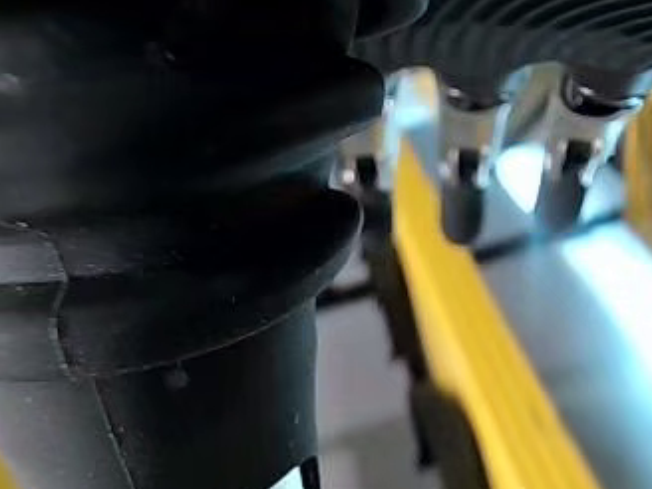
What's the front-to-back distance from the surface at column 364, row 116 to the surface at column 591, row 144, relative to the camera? My estimate is 4.3 in.
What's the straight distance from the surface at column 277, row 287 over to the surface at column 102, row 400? About 0.9 in.
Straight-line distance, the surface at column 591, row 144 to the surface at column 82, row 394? Estimated: 6.1 in.
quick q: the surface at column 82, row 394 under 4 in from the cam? Yes.
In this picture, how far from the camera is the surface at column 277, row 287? Maybe 2.4 in.
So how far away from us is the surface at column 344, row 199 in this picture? It's 2.8 in away.
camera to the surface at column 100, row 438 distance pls The depth is 2.7 in.
